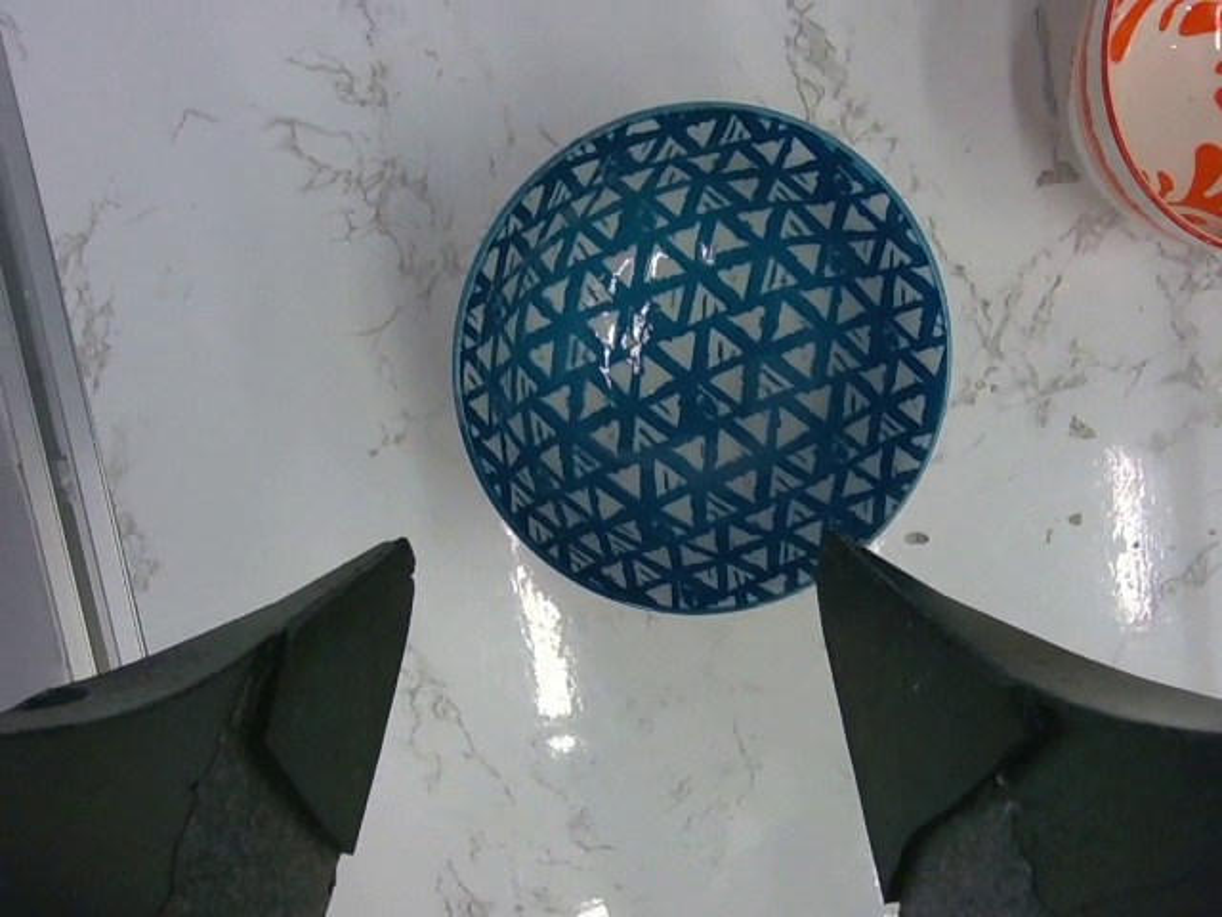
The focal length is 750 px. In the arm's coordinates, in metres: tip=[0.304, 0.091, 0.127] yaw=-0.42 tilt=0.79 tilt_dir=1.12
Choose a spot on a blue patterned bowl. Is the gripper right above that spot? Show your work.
Blue patterned bowl: pixel (701, 344)
Going straight down, the gripper lands at: (610, 513)
Gap right in the picture ~ 0.027 m
Gap up in the picture ~ 0.046 m
Picture right, in the arm's axes = (cos(yaw), sin(yaw)) = (cos(-0.42), sin(-0.42)) = (0.913, -0.408)
Picture up, in the arm's axes = (-sin(yaw), cos(yaw)) = (0.408, 0.913)
Move = gap right * picture right + gap up * picture up = 0.027 * (0.913, -0.408) + 0.046 * (0.408, 0.913) = (0.043, 0.031) m
New position = tip + move = (0.304, 0.091) + (0.043, 0.031) = (0.347, 0.122) m
Length of the move = sqrt(0.043**2 + 0.031**2) = 0.053 m
Lined up (within 0.02 m)? 0.053 >= 0.02, so no
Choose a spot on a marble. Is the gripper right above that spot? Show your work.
Marble: pixel (273, 180)
Going straight down, the gripper lands at: (610, 513)
Gap right in the picture ~ -0.111 m
Gap up in the picture ~ 0.103 m
Picture right, in the arm's axes = (cos(yaw), sin(yaw)) = (cos(-0.42), sin(-0.42)) = (0.913, -0.408)
Picture up, in the arm's axes = (-sin(yaw), cos(yaw)) = (0.408, 0.913)
Move = gap right * picture right + gap up * picture up = -0.111 * (0.913, -0.408) + 0.103 * (0.408, 0.913) = (-0.059, 0.139) m
New position = tip + move = (0.304, 0.091) + (-0.059, 0.139) = (0.245, 0.230) m
Length of the move = sqrt((-0.059)**2 + 0.139**2) = 0.151 m
Lined up (within 0.02 m)? 0.151 >= 0.02, so no
